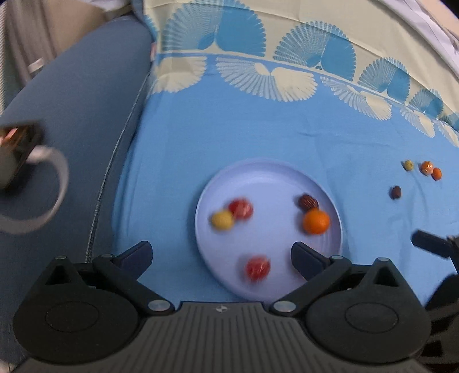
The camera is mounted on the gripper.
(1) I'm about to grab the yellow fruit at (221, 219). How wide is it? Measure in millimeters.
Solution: About 29 millimeters.
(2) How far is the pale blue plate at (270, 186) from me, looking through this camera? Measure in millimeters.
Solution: About 308 millimeters.
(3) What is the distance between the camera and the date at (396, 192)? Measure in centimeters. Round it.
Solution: About 32 centimeters.
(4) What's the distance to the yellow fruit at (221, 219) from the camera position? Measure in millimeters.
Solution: About 261 millimeters.
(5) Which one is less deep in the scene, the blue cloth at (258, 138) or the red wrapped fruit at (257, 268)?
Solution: The red wrapped fruit.
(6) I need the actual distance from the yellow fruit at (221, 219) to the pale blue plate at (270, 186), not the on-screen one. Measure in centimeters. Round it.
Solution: About 9 centimeters.
